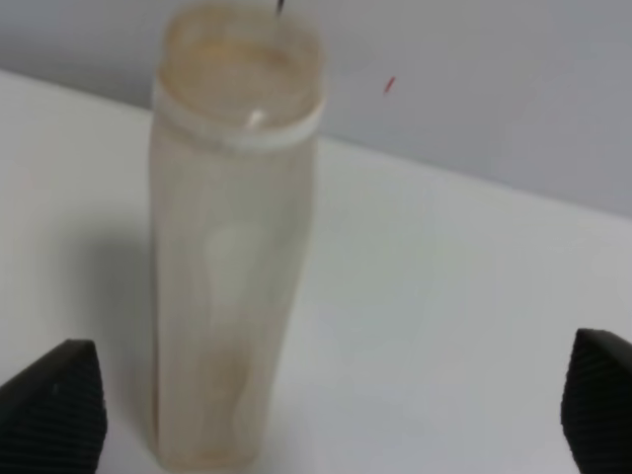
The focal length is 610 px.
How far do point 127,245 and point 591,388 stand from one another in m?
0.237

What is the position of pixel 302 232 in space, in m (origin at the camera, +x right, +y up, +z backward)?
(-0.007, 0.002, -0.331)

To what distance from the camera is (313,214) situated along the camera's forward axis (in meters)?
0.344

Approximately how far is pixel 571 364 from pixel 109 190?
267 millimetres

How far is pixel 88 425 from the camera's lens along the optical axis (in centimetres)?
11.2

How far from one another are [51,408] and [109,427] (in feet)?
0.458

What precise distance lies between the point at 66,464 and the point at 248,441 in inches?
5.32

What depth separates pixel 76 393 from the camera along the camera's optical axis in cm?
10.7

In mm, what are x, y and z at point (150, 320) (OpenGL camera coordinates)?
(-73, -37, -269)

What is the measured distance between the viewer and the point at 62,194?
1.040ft

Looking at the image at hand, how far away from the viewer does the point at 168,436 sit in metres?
0.228

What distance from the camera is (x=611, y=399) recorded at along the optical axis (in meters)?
0.104

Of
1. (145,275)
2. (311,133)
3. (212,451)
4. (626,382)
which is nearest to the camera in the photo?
(626,382)

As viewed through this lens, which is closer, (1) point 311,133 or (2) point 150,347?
(2) point 150,347

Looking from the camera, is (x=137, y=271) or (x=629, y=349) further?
(x=137, y=271)

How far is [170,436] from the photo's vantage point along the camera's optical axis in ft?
0.747

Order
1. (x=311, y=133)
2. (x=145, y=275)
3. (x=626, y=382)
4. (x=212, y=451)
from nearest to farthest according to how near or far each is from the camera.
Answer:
(x=626, y=382) < (x=212, y=451) < (x=145, y=275) < (x=311, y=133)

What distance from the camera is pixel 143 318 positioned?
0.268m

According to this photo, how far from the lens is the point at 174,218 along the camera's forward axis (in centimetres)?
32.1

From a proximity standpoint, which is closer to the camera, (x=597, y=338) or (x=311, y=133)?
(x=597, y=338)

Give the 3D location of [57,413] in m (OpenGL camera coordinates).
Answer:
(-0.042, -0.029, -0.100)

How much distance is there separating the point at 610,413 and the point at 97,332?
20.7 centimetres

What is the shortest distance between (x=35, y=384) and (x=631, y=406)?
0.311 feet
